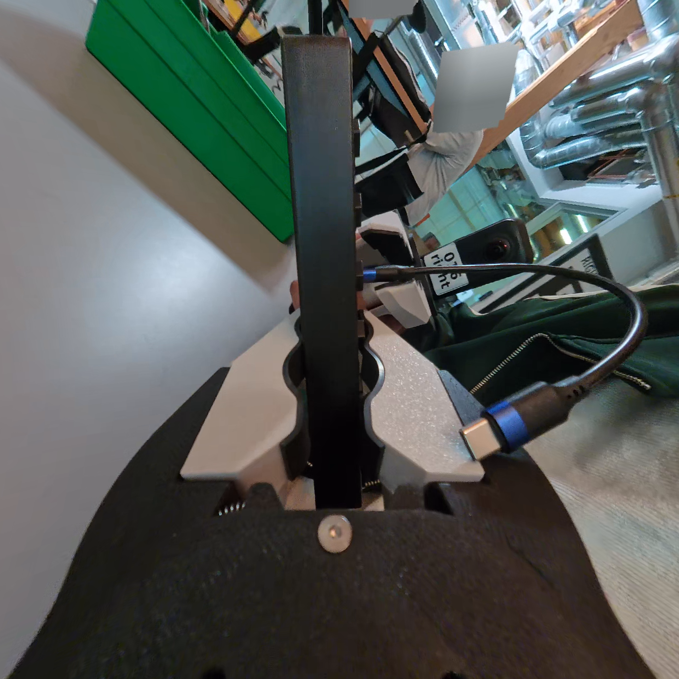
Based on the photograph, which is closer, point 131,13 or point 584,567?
point 584,567

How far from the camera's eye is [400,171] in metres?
1.61

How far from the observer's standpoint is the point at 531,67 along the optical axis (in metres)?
2.95

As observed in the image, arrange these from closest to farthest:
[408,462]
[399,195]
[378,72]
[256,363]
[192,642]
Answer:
[192,642] < [408,462] < [256,363] < [378,72] < [399,195]

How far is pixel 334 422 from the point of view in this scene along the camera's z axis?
0.11 meters

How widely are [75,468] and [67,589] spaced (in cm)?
8.2

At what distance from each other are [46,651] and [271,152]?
15.56 inches

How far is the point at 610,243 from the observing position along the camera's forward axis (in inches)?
100.10

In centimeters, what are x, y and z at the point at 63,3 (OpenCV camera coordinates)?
(-29.6, -36.1, 30.6)

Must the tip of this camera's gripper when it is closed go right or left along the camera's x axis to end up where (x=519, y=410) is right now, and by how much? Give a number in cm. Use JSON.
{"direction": "right", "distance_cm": 4.2}

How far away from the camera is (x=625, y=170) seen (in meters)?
2.84

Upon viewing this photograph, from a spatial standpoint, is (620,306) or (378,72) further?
(378,72)

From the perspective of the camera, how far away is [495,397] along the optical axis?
28.0 centimetres

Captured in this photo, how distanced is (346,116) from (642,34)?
376.2cm

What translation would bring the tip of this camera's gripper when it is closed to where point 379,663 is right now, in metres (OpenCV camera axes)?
(0.005, 0.057, -0.115)

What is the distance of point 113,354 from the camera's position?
0.14m

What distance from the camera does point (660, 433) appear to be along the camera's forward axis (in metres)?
0.19

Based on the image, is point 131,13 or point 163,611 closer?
point 163,611

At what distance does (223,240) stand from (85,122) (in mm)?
125

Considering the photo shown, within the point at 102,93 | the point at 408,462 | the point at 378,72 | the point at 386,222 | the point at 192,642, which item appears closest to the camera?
the point at 192,642

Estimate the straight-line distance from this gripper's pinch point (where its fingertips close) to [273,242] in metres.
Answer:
0.28

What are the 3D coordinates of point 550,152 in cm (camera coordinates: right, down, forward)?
(235.5, -208.7, 318.1)

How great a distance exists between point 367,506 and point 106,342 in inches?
7.94

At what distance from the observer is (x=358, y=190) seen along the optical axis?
168.8cm

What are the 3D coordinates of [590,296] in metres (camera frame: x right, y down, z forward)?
(0.266, -0.046, 0.301)

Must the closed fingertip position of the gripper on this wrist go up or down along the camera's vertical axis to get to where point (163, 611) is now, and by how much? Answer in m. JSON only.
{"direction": "down", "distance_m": 0.054}

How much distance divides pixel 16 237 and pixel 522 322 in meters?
0.41
